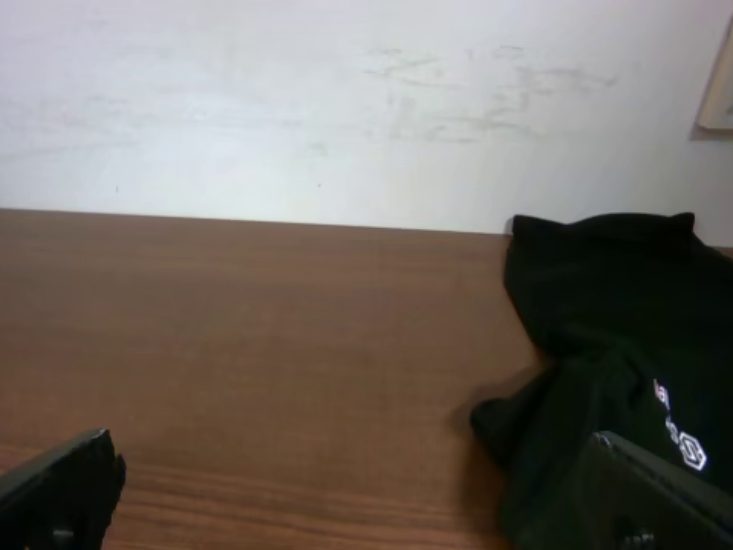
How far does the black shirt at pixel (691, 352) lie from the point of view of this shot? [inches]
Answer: ~16.1 in
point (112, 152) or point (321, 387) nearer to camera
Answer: point (321, 387)
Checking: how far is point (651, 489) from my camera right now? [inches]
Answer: ~3.0 in
